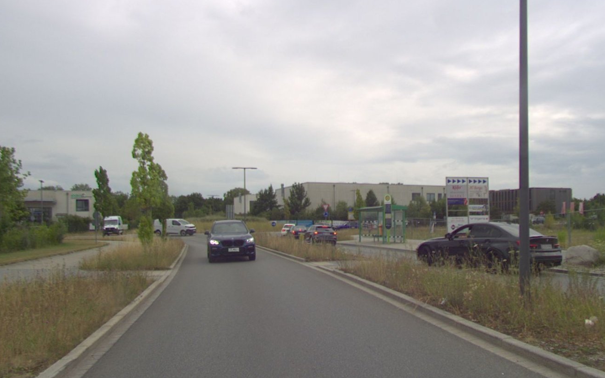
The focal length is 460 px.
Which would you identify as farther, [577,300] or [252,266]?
[252,266]

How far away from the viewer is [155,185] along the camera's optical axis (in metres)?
23.7

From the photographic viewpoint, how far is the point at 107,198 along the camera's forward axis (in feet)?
166

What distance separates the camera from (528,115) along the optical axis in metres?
6.58

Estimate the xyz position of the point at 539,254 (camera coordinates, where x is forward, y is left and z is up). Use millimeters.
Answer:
(11429, -6048, -1634)

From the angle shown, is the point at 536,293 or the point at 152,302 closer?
the point at 536,293

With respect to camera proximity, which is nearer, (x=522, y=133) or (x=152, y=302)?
(x=522, y=133)

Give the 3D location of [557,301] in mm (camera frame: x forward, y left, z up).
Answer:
(6149, -3543, -1509)

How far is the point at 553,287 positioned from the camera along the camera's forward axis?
6414 mm

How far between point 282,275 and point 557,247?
7.41 meters

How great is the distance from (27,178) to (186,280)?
28.5 meters

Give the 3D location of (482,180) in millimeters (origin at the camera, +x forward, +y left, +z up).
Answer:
(20892, -8303, 350)

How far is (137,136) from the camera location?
23934 mm

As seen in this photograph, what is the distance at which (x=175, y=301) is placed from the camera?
9182 millimetres

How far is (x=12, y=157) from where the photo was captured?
3459cm

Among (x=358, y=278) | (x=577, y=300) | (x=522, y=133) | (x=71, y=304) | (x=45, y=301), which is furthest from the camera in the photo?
(x=358, y=278)

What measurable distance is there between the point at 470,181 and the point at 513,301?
15.7 m

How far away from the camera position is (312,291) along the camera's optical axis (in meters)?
9.64

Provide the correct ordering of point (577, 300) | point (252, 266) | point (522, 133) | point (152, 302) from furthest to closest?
point (252, 266) → point (152, 302) → point (522, 133) → point (577, 300)

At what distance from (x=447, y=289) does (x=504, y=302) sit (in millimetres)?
796

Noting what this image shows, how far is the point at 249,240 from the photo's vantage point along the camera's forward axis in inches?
745

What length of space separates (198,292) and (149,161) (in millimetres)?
15171

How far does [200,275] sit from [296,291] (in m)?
5.50
